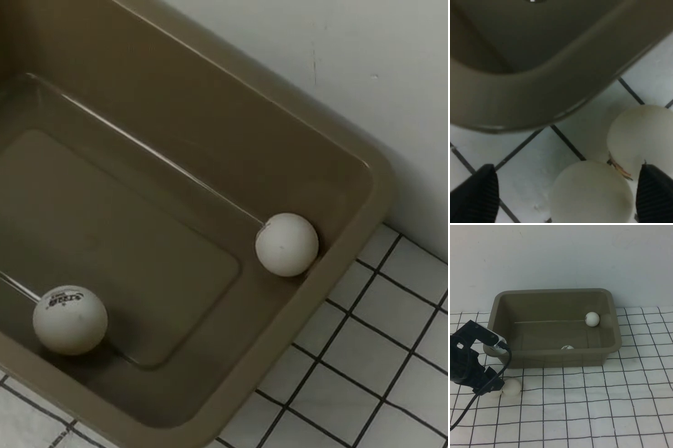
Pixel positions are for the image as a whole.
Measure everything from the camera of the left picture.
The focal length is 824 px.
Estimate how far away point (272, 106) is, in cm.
49.3
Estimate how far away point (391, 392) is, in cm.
52.2
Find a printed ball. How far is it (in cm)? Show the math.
Position in the image: (69, 319)
Edges: (32, 320), (107, 320)
Span in the image = 107 - 32 = 75 px
True span ≈ 4.1 cm
Depth = focal length * true span / span in the image = 824 * 4.1 / 75 = 45.0 cm
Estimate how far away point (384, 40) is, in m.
0.463
